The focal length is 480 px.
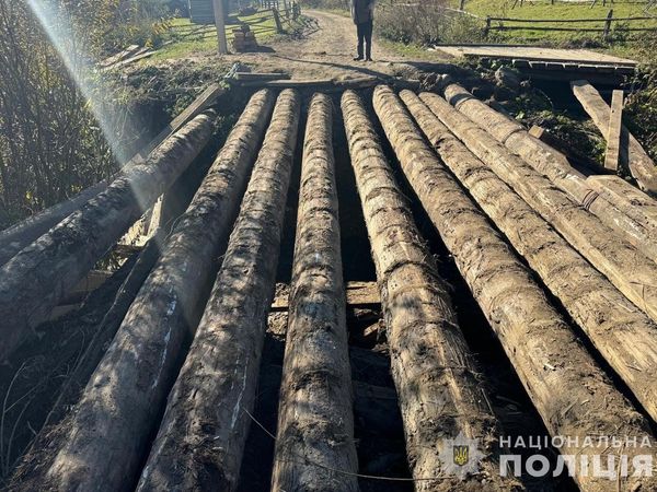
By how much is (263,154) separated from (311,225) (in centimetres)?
260

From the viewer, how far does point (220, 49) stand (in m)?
15.3

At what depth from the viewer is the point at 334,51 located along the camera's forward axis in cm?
1578

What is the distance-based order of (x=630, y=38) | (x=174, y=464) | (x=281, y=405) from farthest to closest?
(x=630, y=38)
(x=281, y=405)
(x=174, y=464)

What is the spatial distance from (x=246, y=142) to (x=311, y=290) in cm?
466

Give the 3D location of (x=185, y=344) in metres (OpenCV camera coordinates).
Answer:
(-1.20, 0.83, 3.98)

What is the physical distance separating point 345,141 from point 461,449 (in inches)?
289

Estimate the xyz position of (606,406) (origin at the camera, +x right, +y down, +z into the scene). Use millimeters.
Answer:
(1444, 835, 2473)

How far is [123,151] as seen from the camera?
916 cm

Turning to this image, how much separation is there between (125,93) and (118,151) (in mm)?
2293

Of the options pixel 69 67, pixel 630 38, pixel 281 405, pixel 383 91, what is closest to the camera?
pixel 281 405

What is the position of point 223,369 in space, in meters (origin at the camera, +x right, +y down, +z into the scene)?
(-0.66, 0.78, 3.00)

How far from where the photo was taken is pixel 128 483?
271cm

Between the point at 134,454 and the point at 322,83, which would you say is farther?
the point at 322,83

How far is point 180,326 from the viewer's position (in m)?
3.75

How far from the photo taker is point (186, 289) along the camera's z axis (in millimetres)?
4102

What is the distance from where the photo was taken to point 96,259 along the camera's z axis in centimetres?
491

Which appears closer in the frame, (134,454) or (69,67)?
(134,454)

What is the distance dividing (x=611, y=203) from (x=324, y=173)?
3325 mm

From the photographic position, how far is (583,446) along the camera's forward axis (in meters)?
2.39

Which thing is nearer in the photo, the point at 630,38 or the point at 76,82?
the point at 76,82

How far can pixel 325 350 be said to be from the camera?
10.2 ft

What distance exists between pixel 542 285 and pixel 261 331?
248cm
